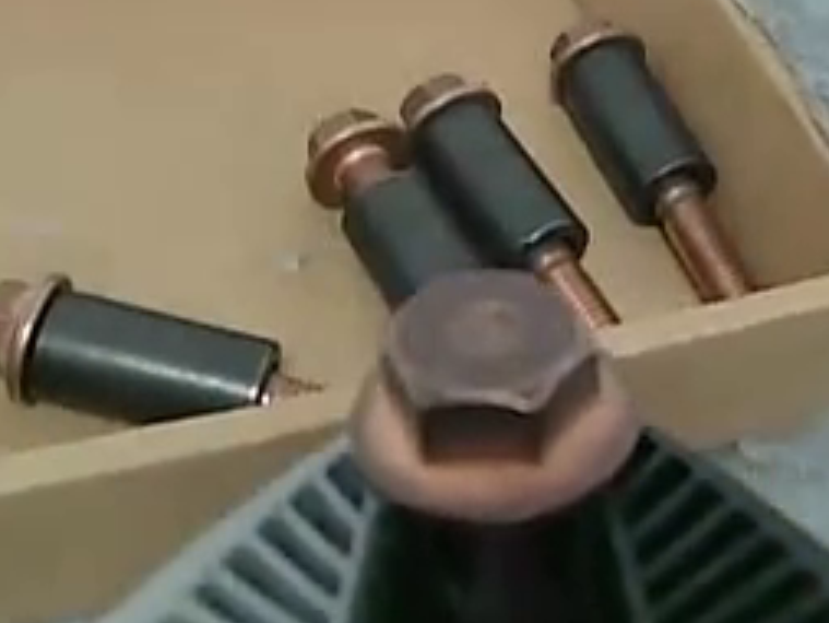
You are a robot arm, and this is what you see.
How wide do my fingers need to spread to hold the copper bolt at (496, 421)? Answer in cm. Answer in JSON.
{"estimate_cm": 1.9}
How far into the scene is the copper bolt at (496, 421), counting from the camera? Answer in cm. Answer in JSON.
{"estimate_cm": 10.3}
